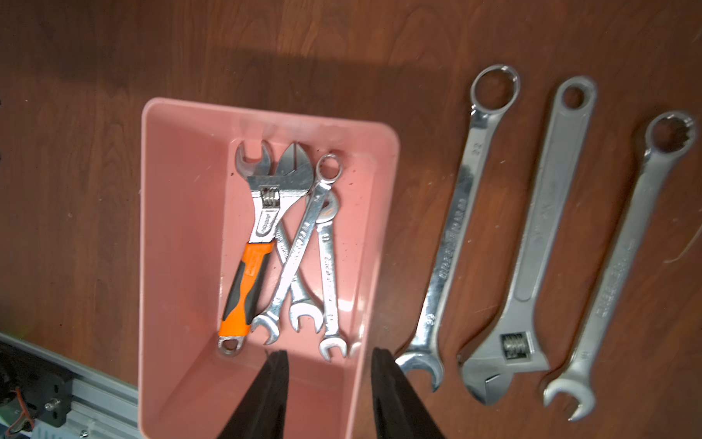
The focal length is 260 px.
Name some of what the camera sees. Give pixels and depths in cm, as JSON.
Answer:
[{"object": "orange-handled adjustable wrench", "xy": [250, 272], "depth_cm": 23.3}]

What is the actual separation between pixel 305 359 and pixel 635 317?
10.95 inches

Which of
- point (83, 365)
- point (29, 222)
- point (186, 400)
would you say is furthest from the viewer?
point (83, 365)

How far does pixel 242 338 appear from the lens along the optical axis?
0.250 m

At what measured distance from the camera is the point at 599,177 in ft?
0.690

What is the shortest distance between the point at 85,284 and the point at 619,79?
522 mm

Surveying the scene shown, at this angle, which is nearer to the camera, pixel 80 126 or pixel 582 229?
pixel 582 229

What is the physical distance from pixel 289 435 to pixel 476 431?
17.3 centimetres

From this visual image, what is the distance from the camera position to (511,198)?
218 millimetres

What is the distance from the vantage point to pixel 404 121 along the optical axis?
0.218 meters

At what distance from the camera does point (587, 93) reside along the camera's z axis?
20.0 cm

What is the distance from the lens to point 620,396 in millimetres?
232

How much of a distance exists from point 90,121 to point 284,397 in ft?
1.074

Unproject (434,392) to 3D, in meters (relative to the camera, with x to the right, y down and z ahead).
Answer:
(0.076, 0.150, 0.246)

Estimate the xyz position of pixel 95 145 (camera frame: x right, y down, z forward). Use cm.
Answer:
(-25.8, -6.9, 24.9)

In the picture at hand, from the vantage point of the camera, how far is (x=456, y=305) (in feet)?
0.767

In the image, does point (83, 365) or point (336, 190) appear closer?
point (336, 190)

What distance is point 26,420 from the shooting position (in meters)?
0.300
